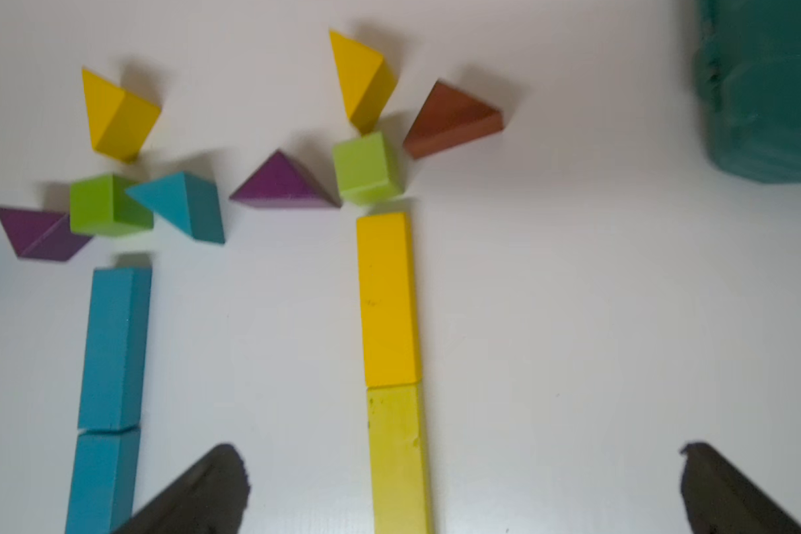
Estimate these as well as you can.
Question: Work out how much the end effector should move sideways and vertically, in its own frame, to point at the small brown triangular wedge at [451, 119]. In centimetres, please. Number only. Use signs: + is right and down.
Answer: -0.4, -2.2

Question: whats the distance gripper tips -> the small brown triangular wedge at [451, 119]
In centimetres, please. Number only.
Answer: 19.1

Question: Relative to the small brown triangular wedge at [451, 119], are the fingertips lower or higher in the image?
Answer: lower

